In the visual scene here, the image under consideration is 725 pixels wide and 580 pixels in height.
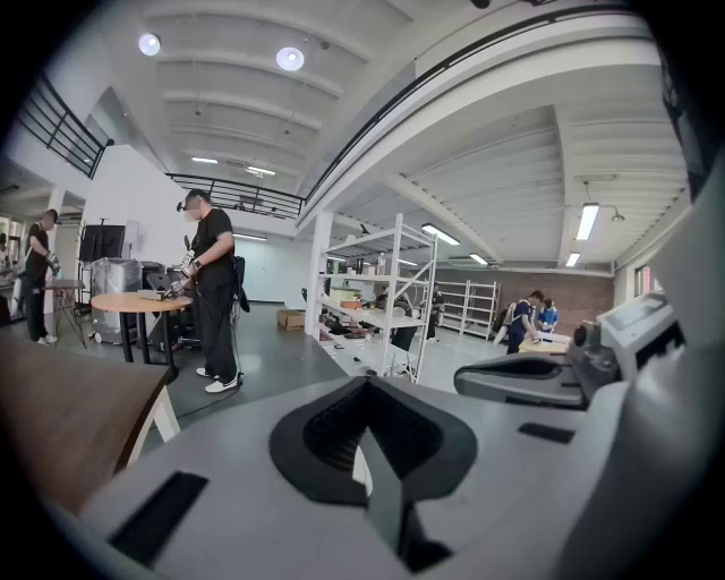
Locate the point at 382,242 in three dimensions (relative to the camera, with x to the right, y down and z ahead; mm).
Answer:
(202, -542, 1855)

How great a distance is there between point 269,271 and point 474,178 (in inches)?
214.48

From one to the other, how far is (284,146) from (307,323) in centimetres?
565.2

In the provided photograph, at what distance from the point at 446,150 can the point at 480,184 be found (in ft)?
2.510

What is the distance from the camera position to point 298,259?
17.661ft

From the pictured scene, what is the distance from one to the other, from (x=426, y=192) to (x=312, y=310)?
8.693 ft

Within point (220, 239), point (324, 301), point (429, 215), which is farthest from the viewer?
point (429, 215)

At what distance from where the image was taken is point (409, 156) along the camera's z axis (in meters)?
1.372

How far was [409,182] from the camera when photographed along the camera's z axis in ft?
6.651

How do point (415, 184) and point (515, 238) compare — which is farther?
point (515, 238)

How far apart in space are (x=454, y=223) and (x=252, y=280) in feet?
17.859

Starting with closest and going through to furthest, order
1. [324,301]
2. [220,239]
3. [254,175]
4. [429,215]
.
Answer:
[220,239], [324,301], [429,215], [254,175]

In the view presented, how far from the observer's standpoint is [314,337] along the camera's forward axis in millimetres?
2898

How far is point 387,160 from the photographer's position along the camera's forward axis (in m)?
1.459

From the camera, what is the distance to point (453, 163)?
157.8 cm

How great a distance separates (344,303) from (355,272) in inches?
15.42

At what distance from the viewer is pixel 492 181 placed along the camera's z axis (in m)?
1.671

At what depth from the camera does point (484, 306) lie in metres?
5.059

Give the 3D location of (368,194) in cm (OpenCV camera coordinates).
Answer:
(7.4, -157.6, 255.0)

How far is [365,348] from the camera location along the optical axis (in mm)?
1927

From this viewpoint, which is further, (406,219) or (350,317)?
(406,219)

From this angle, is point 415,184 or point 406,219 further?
point 406,219

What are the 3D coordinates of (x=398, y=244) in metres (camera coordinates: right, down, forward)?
(0.279, -0.391, 1.363)
